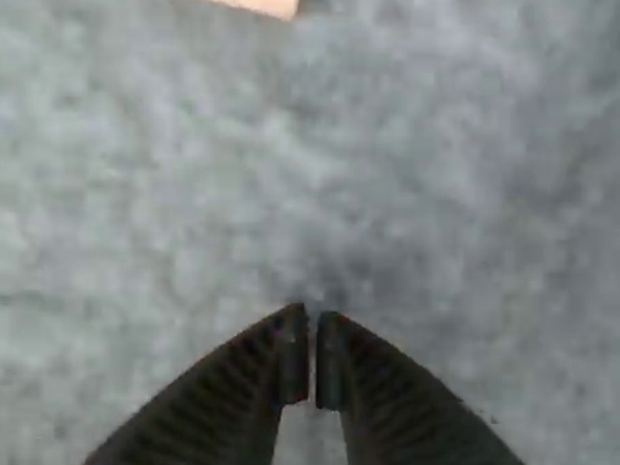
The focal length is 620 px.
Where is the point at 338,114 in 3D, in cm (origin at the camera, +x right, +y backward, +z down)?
(0.5, -11.1, -2.1)

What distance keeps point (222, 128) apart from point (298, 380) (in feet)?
0.154

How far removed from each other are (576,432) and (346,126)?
0.084m

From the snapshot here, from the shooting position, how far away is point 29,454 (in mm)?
132

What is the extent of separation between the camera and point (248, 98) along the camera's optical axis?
0.110 m

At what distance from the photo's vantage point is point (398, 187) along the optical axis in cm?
11.5

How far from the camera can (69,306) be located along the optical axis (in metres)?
0.122

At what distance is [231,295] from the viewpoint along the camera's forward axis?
0.121 meters

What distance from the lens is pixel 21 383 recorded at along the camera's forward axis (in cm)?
12.7

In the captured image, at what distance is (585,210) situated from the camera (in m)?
0.116

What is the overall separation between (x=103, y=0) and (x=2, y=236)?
0.152 feet

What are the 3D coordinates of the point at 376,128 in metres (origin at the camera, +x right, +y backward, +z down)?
(0.012, -0.111, -0.019)

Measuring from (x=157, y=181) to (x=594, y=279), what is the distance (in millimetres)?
87

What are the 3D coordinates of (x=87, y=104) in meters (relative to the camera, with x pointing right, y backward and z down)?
(-0.038, -0.111, -0.022)

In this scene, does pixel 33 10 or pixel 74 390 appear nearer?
pixel 33 10

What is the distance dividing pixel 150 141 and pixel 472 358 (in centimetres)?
7.6

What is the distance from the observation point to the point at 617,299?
4.79 inches

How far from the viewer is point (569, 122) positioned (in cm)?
11.1

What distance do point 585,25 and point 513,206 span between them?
35mm
